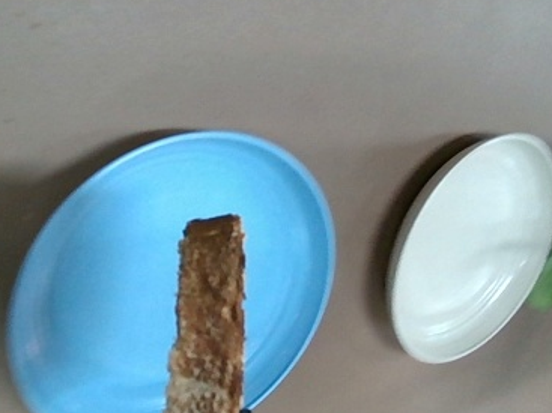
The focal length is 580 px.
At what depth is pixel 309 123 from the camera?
1.211ft

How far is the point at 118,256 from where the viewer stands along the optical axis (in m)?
0.31

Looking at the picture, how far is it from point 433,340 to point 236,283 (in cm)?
41.4

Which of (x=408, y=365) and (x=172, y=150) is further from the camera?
(x=408, y=365)

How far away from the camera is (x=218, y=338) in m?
0.13

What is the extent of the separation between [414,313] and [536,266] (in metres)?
0.14

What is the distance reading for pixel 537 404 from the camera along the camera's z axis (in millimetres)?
716

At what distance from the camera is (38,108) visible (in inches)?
10.71

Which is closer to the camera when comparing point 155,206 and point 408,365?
point 155,206

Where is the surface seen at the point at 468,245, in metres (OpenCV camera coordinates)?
(0.166, 0.034, 0.510)

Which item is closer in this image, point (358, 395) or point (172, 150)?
point (172, 150)

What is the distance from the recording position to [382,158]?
16.45 inches

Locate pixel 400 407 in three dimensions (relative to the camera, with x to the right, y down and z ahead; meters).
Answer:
(0.116, 0.188, 0.540)

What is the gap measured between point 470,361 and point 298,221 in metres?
0.31

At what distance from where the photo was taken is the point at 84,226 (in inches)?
11.58

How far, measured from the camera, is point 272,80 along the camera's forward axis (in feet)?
1.13

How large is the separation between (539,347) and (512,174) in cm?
26.8
